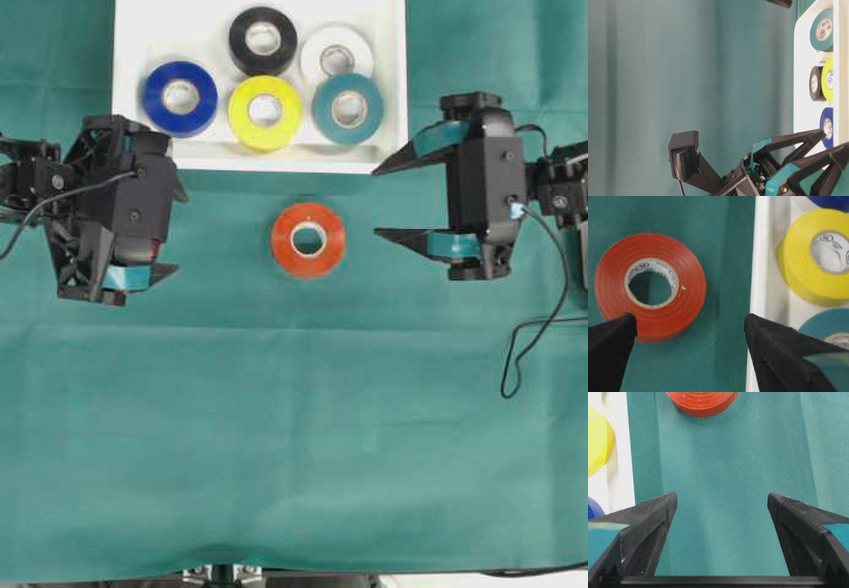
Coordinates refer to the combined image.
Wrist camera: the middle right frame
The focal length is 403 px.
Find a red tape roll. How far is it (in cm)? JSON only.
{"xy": [611, 287], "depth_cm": 26.4}
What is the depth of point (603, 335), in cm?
12.1
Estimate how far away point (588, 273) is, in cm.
28.2
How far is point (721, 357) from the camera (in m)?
0.281
